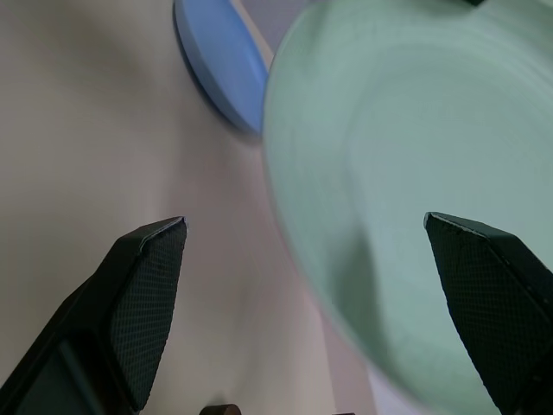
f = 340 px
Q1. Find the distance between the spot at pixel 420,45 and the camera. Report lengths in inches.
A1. 6.5

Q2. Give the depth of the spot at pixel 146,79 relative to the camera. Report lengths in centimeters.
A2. 27.4

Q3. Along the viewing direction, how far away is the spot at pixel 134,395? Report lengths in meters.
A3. 0.065

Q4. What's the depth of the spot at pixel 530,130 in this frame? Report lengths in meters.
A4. 0.178

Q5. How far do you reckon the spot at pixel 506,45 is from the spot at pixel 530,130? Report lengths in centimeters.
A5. 4.6

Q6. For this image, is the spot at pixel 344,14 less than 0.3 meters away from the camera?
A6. yep

